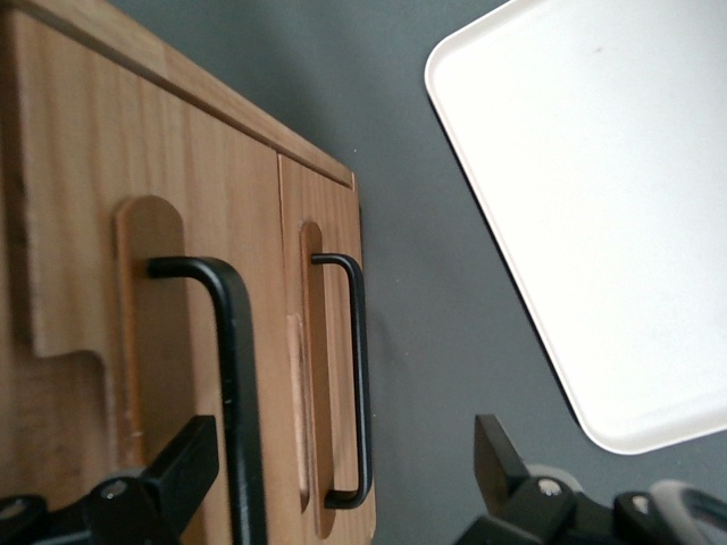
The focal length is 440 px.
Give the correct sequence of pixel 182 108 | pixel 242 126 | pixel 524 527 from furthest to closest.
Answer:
1. pixel 242 126
2. pixel 182 108
3. pixel 524 527

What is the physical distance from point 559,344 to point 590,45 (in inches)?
9.69

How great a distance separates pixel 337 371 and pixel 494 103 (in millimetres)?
259

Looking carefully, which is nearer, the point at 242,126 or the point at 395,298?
the point at 242,126

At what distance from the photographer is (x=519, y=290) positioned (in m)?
0.375

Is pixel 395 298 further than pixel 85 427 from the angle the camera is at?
Yes

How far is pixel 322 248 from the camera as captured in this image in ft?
0.986

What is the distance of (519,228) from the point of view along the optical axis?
0.371m

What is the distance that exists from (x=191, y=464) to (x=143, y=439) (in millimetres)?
24

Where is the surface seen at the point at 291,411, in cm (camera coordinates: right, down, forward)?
(-4.3, 7.7, 24.1)

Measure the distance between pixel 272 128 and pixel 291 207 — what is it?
0.044 metres

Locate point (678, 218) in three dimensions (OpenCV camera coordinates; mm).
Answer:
(244, -43, 341)

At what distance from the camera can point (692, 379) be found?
34.3 cm

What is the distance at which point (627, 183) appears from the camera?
349 mm

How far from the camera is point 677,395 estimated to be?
13.62 inches

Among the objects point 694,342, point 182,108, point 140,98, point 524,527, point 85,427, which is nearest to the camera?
point 524,527

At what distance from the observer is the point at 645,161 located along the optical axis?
0.345 meters

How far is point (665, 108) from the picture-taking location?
1.116 feet

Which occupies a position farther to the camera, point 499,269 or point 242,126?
point 499,269

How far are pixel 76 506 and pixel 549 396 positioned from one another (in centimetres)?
35.5

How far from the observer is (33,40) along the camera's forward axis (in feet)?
0.365

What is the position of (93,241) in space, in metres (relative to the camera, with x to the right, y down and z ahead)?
(-0.078, -0.009, 0.124)

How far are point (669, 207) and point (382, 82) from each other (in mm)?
262
